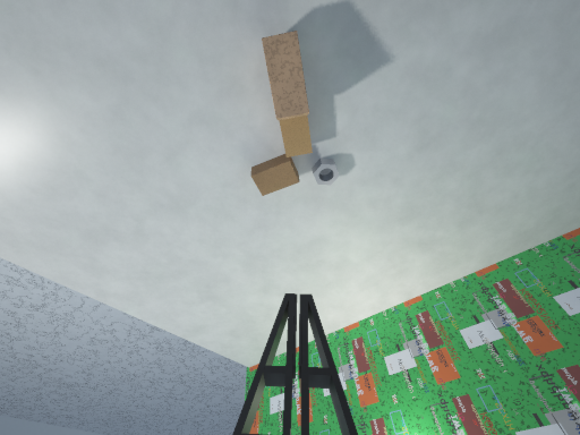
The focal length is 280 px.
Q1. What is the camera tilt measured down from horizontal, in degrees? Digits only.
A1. 50

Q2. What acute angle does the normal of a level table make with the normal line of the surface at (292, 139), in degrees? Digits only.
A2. 0

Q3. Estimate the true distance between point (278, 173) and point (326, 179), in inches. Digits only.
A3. 3.4

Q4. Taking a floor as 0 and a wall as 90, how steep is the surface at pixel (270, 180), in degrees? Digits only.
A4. 0

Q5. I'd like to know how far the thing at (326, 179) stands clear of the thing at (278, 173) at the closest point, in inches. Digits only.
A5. 0.9

